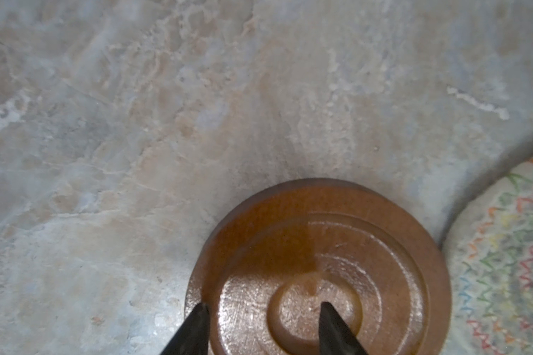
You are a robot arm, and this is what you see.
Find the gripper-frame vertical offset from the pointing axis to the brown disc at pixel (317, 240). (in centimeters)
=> The gripper should go 2.6 cm up.
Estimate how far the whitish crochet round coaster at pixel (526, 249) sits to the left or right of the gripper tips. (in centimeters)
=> Approximately 11.3 cm right.
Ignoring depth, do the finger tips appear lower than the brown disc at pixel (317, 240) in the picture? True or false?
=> True.
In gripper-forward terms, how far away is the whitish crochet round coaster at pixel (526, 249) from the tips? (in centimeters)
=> That'd be 1.4 cm.
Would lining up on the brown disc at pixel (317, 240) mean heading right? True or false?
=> true
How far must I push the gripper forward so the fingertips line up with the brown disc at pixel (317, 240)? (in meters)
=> It's 0.012 m.
